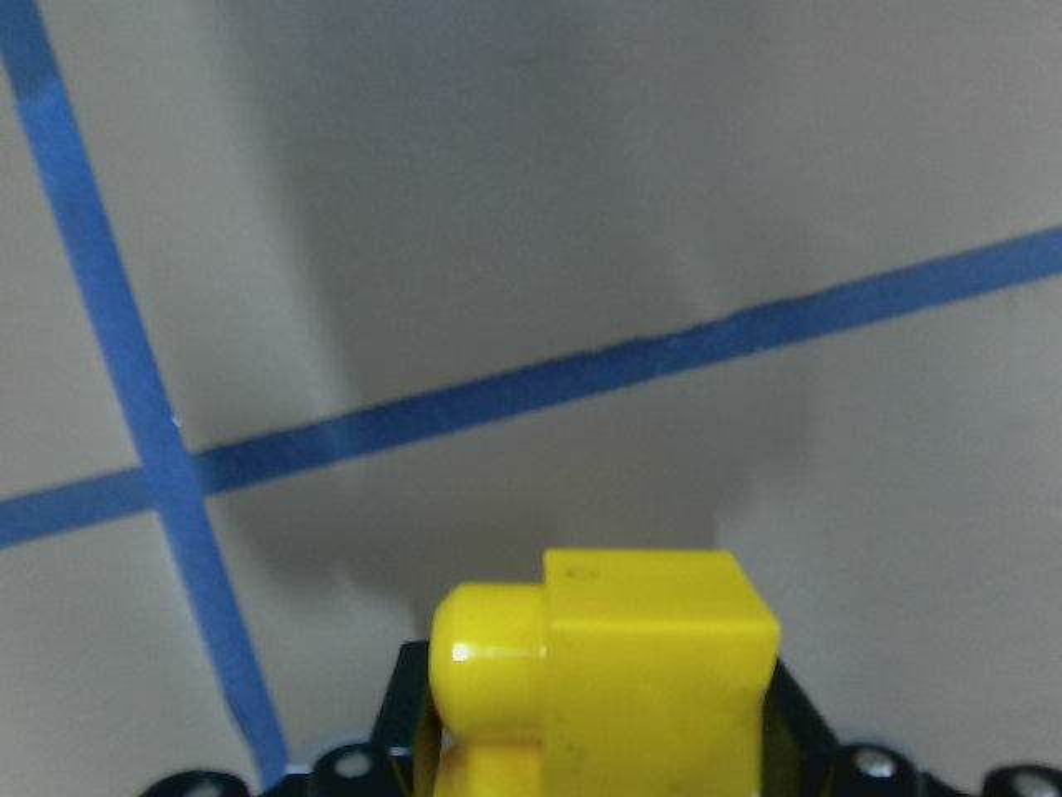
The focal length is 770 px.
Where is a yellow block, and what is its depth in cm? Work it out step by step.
Location: (614, 676)
Endpoints: (432, 673), (770, 673)
Span in the image = 770 - 432 = 338 px
Real span: about 5.8 cm
Depth = focal length * real span / span in the image = 770 * 5.8 / 338 = 13.2 cm
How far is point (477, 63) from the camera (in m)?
0.162
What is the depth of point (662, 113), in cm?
16.6
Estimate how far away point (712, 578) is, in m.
0.144
